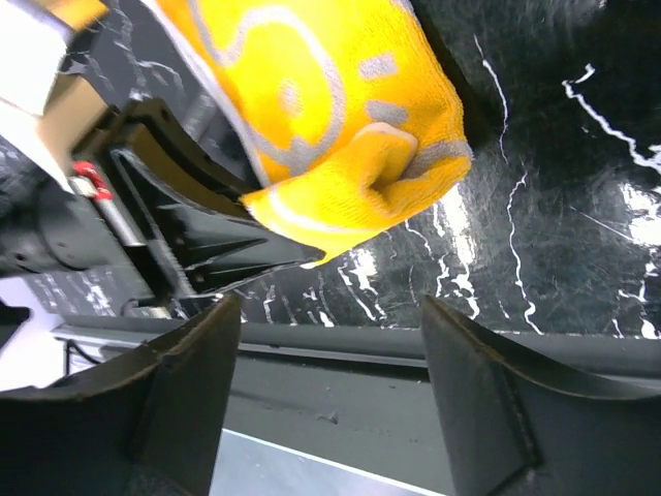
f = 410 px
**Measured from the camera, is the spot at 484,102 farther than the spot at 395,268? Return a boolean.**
false

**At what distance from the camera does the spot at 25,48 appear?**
143 millimetres

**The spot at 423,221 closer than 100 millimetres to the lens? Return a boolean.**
false

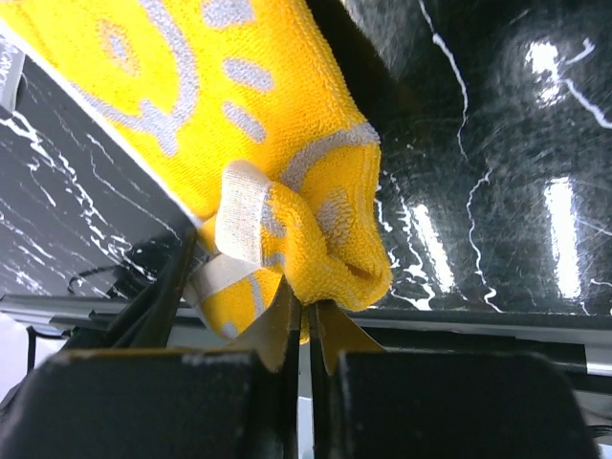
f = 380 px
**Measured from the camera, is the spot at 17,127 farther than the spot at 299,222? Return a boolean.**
true

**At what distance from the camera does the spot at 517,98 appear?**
110 millimetres

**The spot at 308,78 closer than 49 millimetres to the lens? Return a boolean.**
false

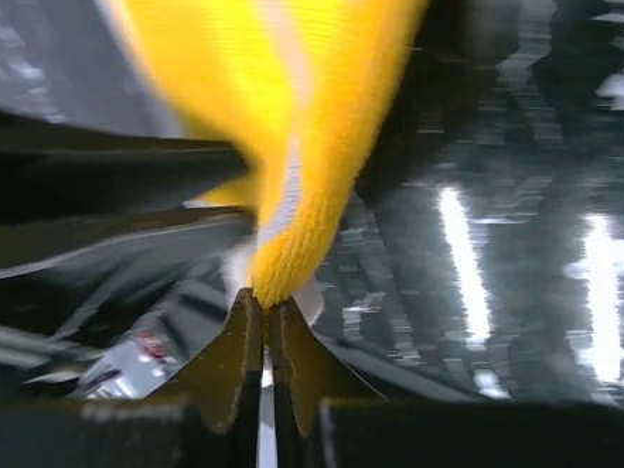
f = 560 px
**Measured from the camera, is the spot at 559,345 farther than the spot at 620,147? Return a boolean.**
true

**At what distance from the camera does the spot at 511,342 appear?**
175 millimetres

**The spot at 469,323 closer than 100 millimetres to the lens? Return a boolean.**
false

